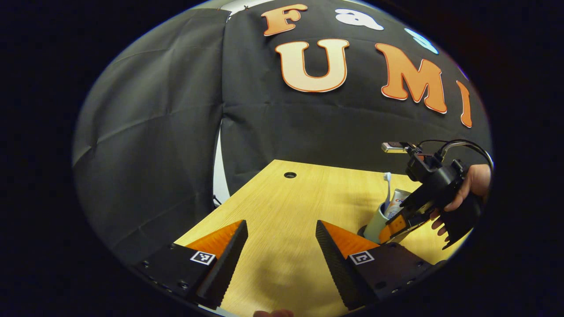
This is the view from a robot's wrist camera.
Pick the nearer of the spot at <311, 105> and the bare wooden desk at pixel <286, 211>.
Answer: bare wooden desk at pixel <286, 211>
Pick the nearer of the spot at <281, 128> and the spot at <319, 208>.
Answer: spot at <319, 208>
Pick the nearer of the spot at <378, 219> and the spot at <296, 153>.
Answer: spot at <378, 219>
